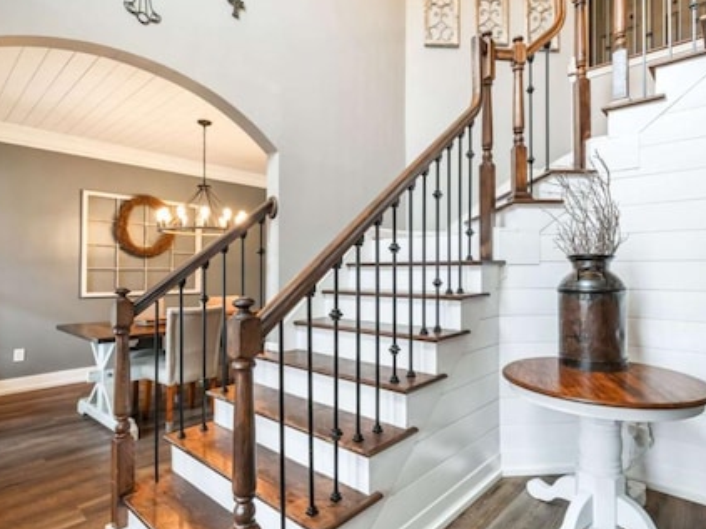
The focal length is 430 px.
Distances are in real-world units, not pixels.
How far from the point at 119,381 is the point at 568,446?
2.28 m

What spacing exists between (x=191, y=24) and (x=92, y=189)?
3169 mm

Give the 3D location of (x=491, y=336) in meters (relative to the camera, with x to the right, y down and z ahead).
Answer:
(0.74, 0.38, 2.20)

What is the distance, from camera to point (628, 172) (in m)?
2.12

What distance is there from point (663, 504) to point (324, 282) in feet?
7.19

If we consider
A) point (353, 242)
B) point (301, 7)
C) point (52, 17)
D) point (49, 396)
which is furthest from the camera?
point (49, 396)

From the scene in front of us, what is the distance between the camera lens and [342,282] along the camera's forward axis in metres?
2.95

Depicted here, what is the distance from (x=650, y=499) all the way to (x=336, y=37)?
11.1 ft

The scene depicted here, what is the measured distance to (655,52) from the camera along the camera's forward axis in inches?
132

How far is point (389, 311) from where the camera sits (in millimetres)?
2404

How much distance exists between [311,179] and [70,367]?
142 inches

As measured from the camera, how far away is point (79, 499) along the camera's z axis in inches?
88.5

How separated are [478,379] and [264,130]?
186cm

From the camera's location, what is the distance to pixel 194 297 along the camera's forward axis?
18.7 ft

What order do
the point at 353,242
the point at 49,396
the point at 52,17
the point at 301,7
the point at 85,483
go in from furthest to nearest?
the point at 49,396 > the point at 301,7 > the point at 85,483 > the point at 52,17 > the point at 353,242

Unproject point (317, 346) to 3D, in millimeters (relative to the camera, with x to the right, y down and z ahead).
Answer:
(-191, 477, 2472)

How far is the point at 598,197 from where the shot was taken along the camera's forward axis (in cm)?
209

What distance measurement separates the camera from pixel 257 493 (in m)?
1.58

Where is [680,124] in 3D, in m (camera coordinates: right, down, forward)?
(1.58, -0.67, 1.98)

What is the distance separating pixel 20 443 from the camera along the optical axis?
3.00 metres

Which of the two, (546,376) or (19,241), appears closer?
(546,376)

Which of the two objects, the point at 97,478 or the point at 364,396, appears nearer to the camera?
the point at 364,396

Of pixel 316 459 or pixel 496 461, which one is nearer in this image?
pixel 316 459
